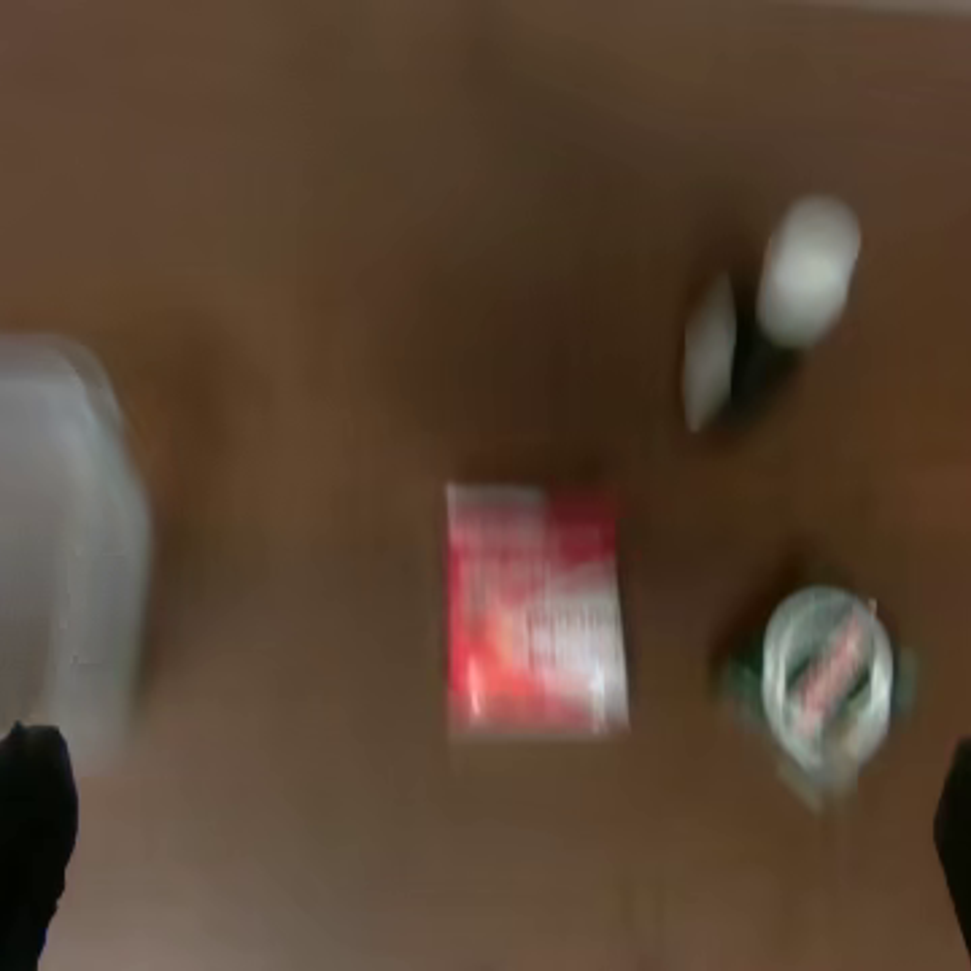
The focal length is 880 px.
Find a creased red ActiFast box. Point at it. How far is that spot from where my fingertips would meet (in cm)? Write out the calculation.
Where the fingertips would meet: at (502, 803), depth ~ 9.5 cm
Creased red ActiFast box: at (532, 592), depth ~ 34.2 cm
Forward = object depth - fingertip depth = 34.2 - 9.5 = 24.7 cm
Right of the fingertips ~ 1.1 cm
Down from the fingertips ~ 0.8 cm
Straight-line distance = sqrt(forward**2 + right**2 + down**2) = sqrt(24.7**2 + 1.1**2 + 0.8**2) = 24.7 cm
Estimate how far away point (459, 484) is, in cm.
38.9
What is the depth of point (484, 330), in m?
0.413
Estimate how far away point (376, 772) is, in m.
0.348
